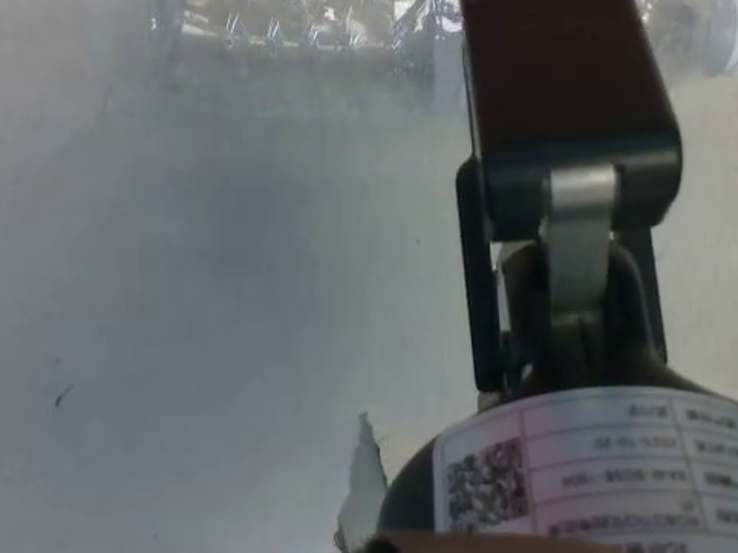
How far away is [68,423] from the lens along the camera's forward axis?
492mm

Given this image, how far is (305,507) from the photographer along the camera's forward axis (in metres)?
0.553

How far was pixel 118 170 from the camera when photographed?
399 millimetres

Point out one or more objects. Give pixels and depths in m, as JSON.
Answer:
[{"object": "bottle", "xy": [314, 6], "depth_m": 0.301}]

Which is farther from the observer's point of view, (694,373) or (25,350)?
(694,373)

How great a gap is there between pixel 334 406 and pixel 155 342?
102 millimetres

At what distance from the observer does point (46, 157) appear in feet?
1.286

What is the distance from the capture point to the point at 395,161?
0.407 metres

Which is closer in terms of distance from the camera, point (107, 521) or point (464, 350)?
point (464, 350)

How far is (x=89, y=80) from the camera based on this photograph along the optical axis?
37.1 centimetres

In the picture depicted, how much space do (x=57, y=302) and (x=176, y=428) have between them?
101mm

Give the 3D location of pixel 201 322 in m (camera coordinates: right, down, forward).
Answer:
(-0.081, 0.022, 0.456)

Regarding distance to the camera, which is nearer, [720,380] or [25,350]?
[25,350]

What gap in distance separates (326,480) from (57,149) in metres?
0.248

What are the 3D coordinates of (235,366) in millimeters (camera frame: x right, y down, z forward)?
(-68, 46, 477)

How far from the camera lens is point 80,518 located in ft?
1.776

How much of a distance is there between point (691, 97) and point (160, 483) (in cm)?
34.5

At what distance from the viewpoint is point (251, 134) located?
39.3 cm
